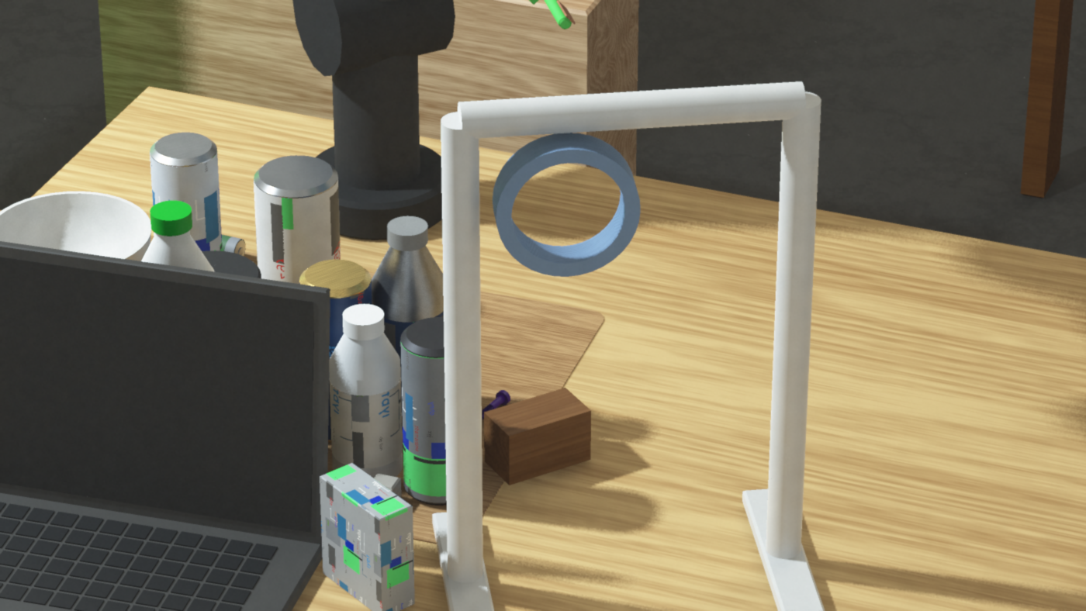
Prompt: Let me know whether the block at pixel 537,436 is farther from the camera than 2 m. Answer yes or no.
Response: yes

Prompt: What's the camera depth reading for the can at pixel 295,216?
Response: 2.81 m

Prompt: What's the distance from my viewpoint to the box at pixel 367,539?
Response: 2.50 m

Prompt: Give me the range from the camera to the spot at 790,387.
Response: 2.49 m

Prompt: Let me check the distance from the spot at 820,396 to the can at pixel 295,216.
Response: 0.43 m

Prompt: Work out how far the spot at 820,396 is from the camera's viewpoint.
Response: 2.78 m

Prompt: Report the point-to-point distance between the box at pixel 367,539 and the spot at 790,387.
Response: 0.31 m

